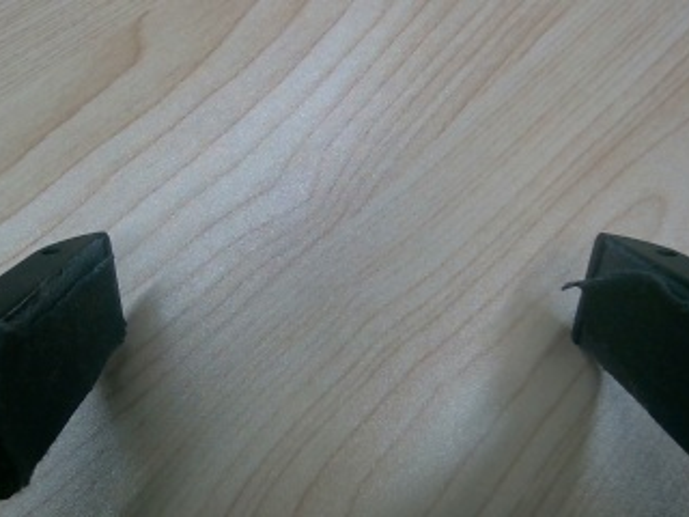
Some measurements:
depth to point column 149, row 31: 12.9cm.
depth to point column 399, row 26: 13.6cm.
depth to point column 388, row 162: 11.7cm.
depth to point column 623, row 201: 11.8cm.
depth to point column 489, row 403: 9.6cm.
